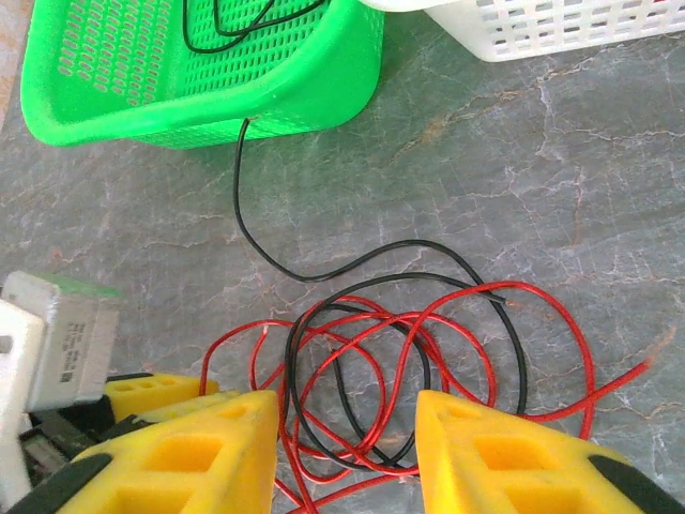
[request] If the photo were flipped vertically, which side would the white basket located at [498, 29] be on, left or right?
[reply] Right.
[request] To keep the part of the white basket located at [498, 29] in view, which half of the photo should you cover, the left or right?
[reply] Left.
